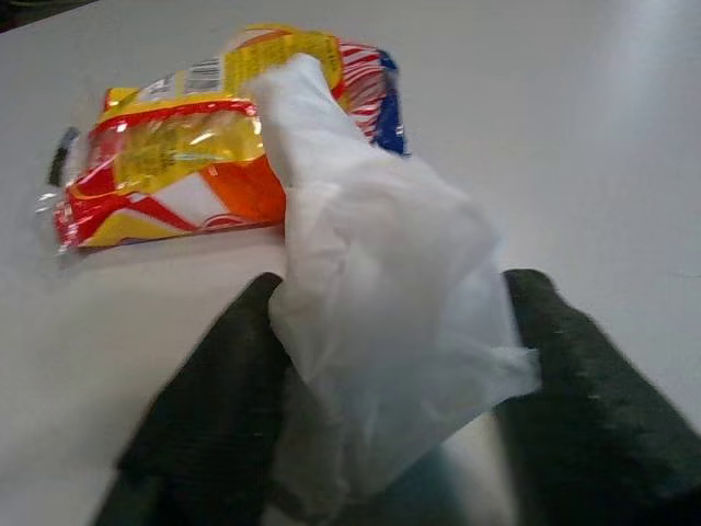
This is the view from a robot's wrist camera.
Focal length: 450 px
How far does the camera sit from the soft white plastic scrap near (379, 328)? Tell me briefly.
Roughly 6.7 centimetres.

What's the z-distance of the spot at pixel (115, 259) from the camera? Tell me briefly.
Roughly 14.4 centimetres.

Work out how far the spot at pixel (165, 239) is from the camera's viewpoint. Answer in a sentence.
I'd say 14.7 centimetres.

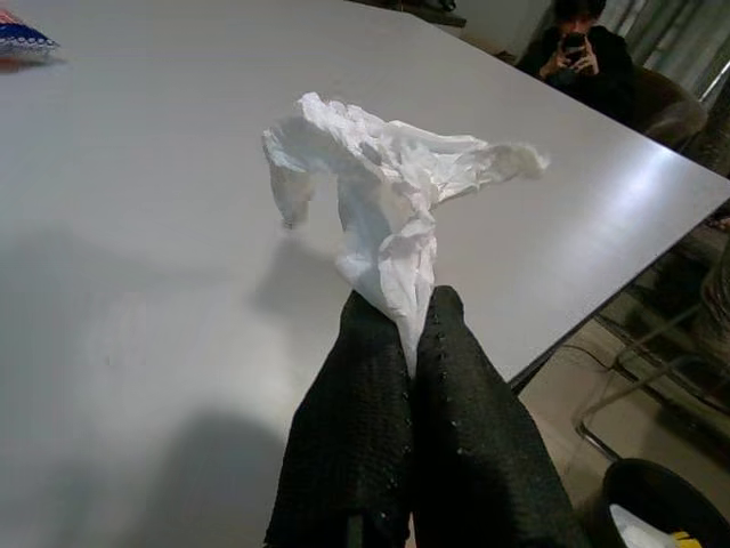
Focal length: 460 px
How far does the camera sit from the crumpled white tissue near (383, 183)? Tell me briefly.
Roughly 9.1 centimetres.

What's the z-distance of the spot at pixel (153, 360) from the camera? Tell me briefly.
Roughly 12.9 centimetres.

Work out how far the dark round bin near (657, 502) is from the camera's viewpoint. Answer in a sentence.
I'd say 84.7 centimetres.

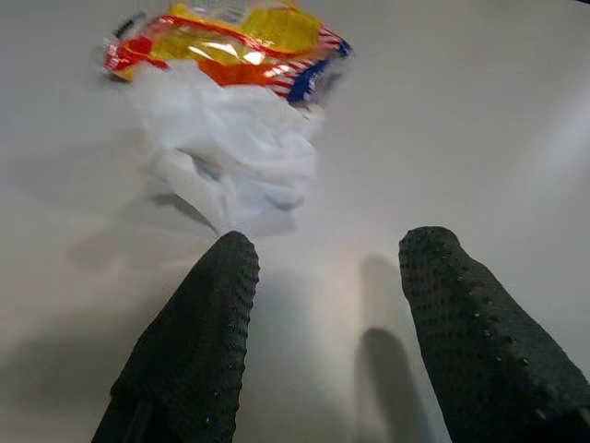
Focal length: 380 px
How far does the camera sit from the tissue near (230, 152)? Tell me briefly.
Roughly 12.4 centimetres.

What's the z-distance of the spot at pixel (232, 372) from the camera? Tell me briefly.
Roughly 7.2 centimetres.

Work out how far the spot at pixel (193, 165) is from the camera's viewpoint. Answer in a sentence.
I'd say 12.2 centimetres.

